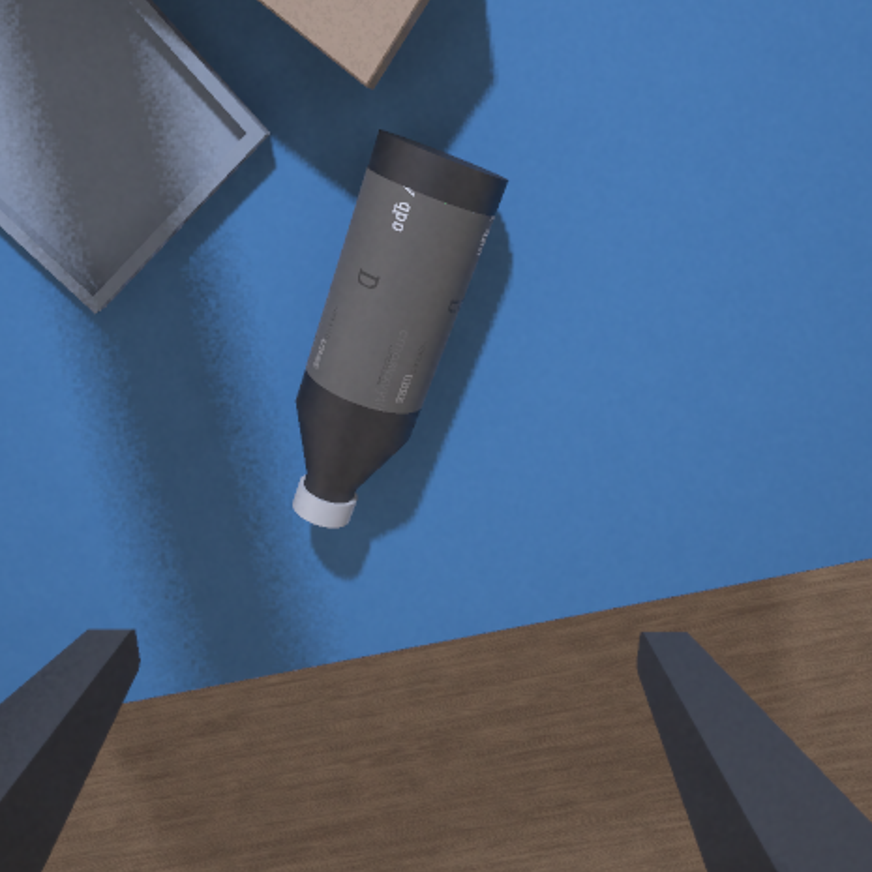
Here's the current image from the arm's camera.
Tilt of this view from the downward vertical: 23°
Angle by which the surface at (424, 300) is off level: 22°
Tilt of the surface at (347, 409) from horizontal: 10°
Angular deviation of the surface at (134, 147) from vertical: 90°
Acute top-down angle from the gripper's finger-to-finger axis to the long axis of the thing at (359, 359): 70°
